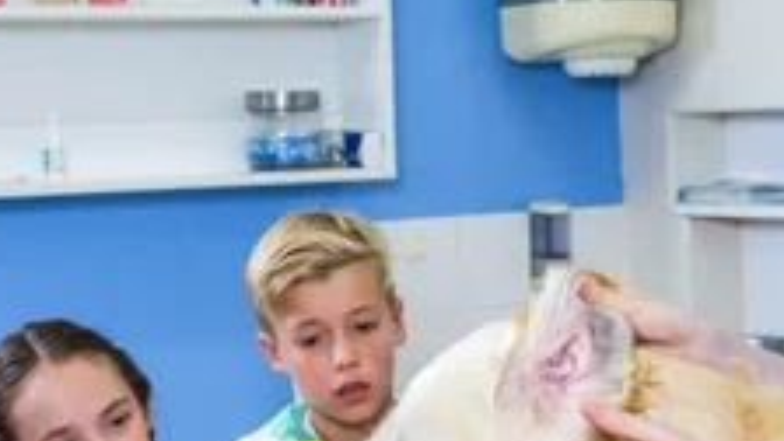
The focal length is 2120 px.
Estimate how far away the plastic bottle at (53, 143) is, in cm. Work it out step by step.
Opposite edges: (52, 114), (52, 180)
Actual span: about 10.6 cm
Apparent span = 180 - 114 = 66 px
Depth = focal length * actual span / apparent span = 2120 * 10.6 / 66 = 340.5 cm
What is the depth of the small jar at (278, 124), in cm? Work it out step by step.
Opposite edges: (281, 87), (281, 171)
Actual span: about 14.2 cm
Apparent span = 171 - 87 = 84 px
Depth = focal length * actual span / apparent span = 2120 * 14.2 / 84 = 358.4 cm
